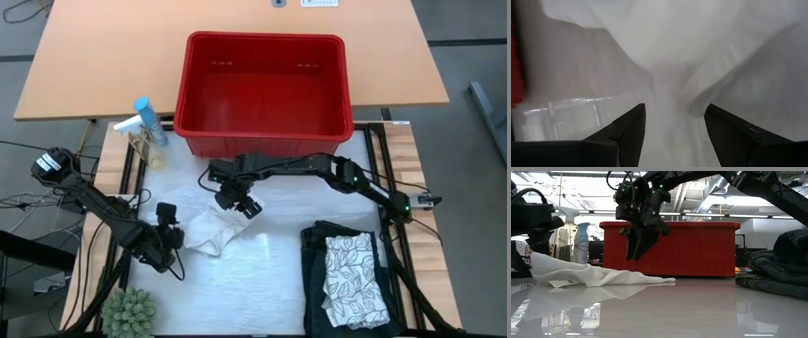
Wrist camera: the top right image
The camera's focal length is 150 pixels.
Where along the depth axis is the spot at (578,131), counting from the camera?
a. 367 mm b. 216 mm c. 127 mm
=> b
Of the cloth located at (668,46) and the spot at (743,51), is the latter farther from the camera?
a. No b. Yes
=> a
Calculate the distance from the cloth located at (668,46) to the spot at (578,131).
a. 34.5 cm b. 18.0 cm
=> b
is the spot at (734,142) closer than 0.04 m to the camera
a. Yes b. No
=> b
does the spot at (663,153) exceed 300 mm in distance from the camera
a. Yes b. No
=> b
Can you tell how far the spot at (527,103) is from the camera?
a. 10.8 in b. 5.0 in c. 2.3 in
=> a
